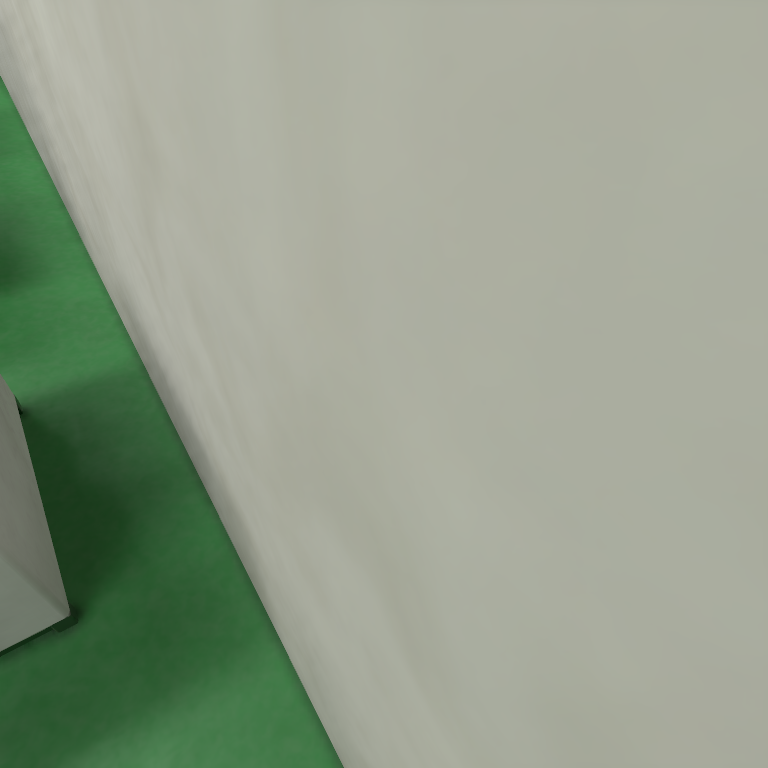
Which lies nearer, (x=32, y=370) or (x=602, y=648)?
(x=602, y=648)

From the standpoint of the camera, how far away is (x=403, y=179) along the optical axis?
265 mm

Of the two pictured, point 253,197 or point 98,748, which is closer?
point 253,197

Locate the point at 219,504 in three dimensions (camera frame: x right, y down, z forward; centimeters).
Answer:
(-57.3, 41.9, 166.1)

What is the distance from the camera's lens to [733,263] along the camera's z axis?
15.0cm

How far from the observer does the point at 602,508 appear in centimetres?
22.9

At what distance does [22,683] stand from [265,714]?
711 mm

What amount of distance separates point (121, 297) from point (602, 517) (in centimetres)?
221.7

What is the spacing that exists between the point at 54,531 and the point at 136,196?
135.9cm

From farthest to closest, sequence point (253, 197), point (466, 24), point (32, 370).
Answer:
point (32, 370) > point (253, 197) > point (466, 24)

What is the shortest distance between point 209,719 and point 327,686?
0.556 m

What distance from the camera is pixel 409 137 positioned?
0.819 ft

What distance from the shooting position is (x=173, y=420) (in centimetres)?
201.6

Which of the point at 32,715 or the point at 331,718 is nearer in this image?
the point at 331,718

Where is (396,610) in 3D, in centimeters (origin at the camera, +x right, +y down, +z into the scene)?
(1.4, 24.8, 52.3)

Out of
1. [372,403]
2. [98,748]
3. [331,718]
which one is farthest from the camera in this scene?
[98,748]

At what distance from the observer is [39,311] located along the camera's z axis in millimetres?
2454

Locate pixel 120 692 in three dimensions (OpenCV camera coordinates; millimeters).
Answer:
(-776, 908, 1405)

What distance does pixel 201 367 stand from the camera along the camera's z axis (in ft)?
3.304

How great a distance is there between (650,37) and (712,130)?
35 mm

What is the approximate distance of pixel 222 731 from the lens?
137.3 cm

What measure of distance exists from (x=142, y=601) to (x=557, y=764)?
1.603 metres

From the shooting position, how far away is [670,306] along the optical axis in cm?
17.0
